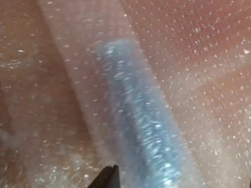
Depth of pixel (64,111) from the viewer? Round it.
21 cm.
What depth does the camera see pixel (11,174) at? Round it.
20 cm.
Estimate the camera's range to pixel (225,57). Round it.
16 cm.
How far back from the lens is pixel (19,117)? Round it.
20 cm.
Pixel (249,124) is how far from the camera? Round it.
17 cm.
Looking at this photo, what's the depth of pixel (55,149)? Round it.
21 cm.
